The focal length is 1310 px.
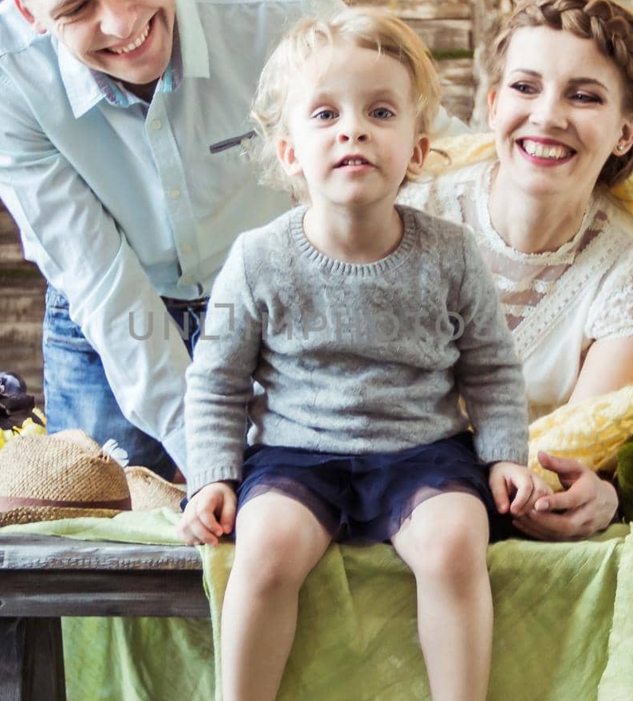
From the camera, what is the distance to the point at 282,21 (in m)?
2.12

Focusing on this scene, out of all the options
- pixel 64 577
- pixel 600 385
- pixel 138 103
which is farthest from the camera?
pixel 138 103

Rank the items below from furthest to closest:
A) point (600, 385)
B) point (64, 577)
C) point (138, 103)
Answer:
point (138, 103) > point (600, 385) > point (64, 577)

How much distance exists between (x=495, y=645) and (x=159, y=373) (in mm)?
733

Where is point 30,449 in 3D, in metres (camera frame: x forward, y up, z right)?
(1.71, -0.13, -0.38)

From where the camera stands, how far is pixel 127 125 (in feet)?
6.70

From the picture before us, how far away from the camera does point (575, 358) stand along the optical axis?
69.5 inches

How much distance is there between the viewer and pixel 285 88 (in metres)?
1.49

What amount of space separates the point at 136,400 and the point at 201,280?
1.02 ft

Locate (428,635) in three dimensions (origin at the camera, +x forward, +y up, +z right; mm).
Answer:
(1337, -290, 114)

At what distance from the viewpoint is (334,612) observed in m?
1.39

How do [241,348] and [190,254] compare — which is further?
[190,254]

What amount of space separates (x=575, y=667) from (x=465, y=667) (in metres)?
0.15

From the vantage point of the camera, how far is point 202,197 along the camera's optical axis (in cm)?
211

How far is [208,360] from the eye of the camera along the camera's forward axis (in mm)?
1451

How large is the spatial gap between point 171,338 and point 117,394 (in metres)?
0.12

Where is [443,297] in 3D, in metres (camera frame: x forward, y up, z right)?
(1.46, 0.06, 0.14)

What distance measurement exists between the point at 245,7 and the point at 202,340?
0.83 meters

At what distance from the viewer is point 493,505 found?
1434 mm

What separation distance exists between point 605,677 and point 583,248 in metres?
0.67

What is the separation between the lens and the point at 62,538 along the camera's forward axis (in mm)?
1495
